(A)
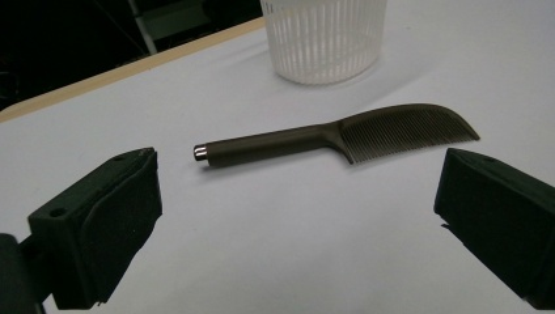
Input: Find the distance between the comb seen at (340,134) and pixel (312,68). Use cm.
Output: 8.8 cm
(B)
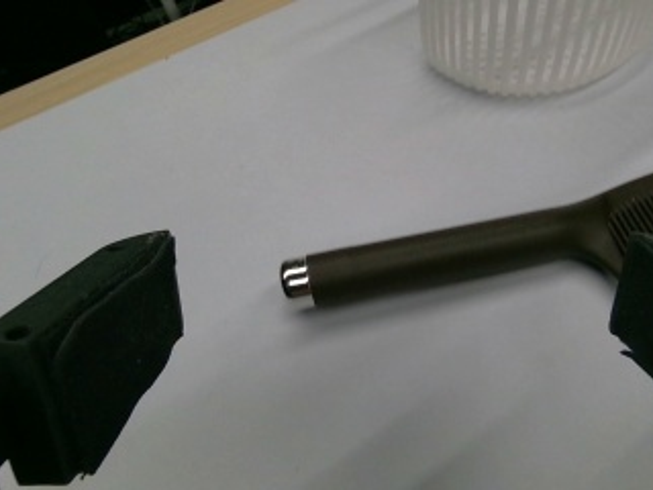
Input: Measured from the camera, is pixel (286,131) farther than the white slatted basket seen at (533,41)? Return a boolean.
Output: True
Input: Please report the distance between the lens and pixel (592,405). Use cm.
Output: 12.3 cm
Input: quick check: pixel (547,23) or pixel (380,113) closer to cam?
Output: Pixel (547,23)
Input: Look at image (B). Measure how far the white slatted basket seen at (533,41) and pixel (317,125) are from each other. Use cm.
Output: 10.7 cm
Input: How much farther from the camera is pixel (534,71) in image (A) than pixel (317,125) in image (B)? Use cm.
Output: 4.3 cm
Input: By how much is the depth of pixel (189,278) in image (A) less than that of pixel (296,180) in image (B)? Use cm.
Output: 4.0 cm
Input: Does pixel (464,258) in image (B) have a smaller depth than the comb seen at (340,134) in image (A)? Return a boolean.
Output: True
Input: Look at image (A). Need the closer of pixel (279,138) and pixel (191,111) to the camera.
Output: Pixel (279,138)
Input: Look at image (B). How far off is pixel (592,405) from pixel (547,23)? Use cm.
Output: 14.9 cm
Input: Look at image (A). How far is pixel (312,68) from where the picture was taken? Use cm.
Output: 28.0 cm
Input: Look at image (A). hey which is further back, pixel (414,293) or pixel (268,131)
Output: Pixel (268,131)
